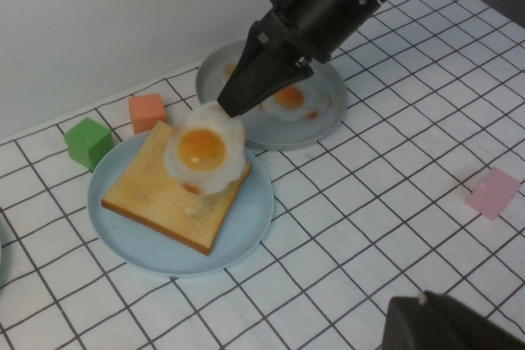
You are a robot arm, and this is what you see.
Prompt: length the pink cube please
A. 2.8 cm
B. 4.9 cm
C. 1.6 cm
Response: B

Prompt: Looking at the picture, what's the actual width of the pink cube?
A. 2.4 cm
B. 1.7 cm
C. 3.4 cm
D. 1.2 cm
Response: C

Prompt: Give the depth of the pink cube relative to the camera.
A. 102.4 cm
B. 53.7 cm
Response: B

